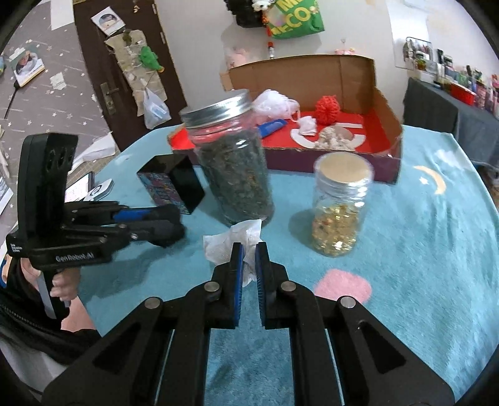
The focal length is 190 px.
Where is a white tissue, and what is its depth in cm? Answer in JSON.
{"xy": [217, 247], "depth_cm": 14.4}
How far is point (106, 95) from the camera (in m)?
0.93
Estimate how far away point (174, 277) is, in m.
0.17
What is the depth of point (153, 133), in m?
0.65
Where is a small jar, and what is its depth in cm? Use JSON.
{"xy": [343, 175], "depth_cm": 10.8}
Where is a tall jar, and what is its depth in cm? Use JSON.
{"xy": [224, 134], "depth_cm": 12.9}
